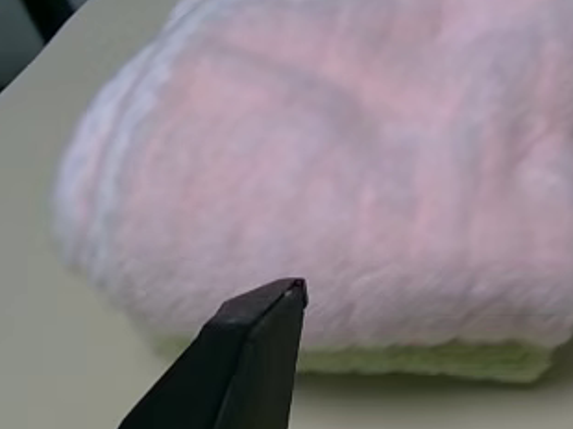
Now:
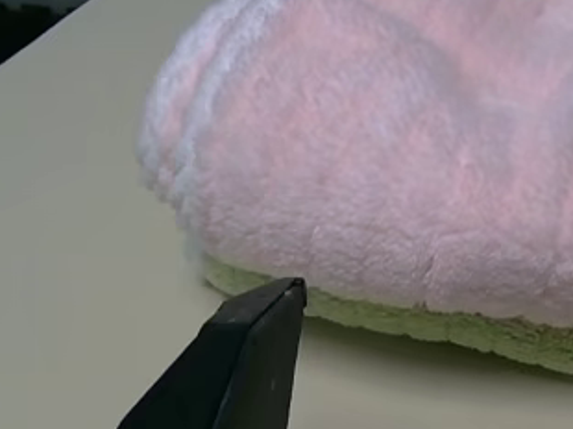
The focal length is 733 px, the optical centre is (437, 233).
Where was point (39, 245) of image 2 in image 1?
out of view
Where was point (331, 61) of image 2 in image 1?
[226, 122]
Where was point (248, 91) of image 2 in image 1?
[148, 166]
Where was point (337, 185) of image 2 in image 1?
[248, 245]
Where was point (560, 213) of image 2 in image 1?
[468, 236]
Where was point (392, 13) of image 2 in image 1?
[284, 61]
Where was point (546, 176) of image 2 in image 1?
[449, 201]
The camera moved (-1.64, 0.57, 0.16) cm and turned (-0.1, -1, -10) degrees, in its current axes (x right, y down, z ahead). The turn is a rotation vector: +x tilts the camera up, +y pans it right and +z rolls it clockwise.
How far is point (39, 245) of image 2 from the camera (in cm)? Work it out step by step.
Match in image 1: out of view, so can't triangulate
Estimated depth: about 25.6 cm
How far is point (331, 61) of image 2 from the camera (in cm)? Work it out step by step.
Match in image 1: (226, 122)
Lens distortion: small
With the camera's turn undone = (226, 122) rotated by (0.1, 1, 10) degrees = (262, 88)
Shift in x = 262 - 331 = -69 px
Pixels from centre = 262 - 437 = -175 px
Depth = (focal length * move right - pixels from centre * move ahead) / shift = (733 * (-1.64) - (-175) * 0.16) / (-69) = (-1202.12 - (-28)) / (-69) = -1174.12 / (-69) = 17.0 cm
